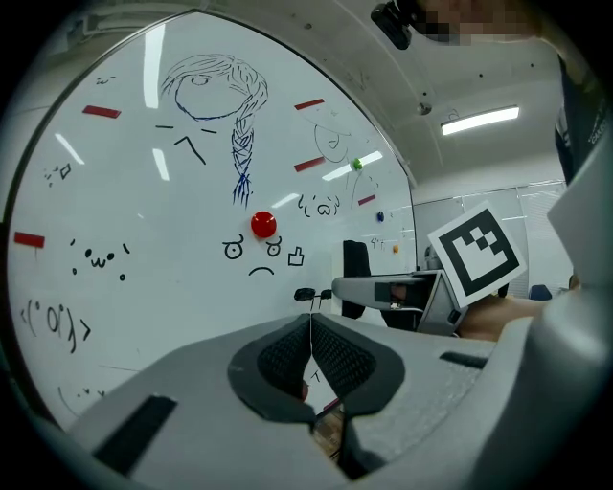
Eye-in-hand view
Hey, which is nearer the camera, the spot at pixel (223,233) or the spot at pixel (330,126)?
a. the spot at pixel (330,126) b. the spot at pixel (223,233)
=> b
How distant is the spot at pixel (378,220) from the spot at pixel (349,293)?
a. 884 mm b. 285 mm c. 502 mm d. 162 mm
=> b
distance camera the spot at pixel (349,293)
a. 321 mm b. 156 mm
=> b
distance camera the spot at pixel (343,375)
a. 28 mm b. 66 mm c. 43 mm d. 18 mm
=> b
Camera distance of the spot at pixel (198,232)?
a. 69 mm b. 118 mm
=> b
